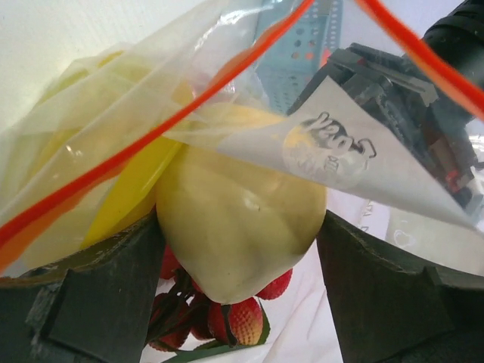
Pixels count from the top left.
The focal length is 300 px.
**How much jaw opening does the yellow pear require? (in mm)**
Approximately 65mm.

